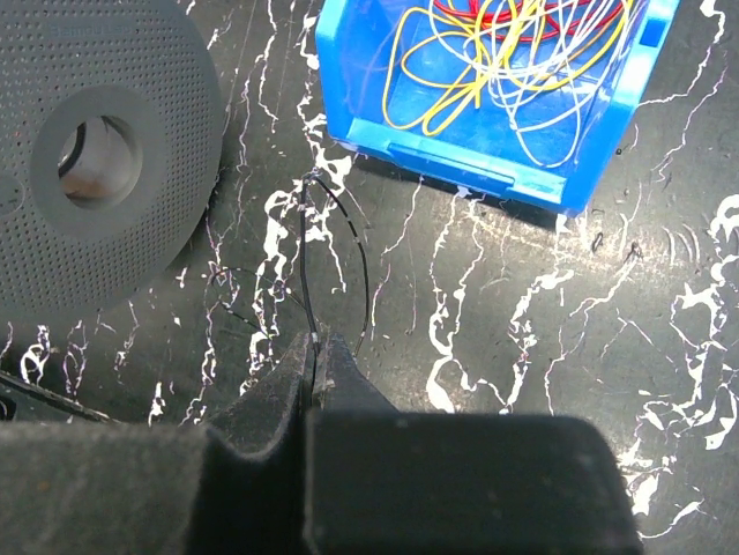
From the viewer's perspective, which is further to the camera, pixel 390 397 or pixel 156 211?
pixel 390 397

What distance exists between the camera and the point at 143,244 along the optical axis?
32.0 centimetres

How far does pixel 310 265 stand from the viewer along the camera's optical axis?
1.193 ft

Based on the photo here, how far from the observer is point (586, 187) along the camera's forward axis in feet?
0.838

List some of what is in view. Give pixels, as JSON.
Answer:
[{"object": "dark cable", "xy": [304, 278]}]

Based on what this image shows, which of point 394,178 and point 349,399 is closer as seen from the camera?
point 349,399

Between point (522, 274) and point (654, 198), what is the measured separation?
0.292 ft

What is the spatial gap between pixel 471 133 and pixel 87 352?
35.4 cm

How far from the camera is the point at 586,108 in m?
0.315

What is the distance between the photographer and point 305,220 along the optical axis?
0.366 m

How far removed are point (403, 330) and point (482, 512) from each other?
1.041 ft

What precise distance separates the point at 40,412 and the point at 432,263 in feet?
1.203

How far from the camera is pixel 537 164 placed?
323mm

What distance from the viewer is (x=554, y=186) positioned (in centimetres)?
27.1

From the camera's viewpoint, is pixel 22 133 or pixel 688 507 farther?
pixel 688 507

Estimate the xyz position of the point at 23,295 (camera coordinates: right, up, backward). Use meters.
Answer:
(-0.184, -0.009, -0.255)

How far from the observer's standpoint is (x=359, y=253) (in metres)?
0.355

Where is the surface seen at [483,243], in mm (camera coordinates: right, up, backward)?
(74, 22, -335)
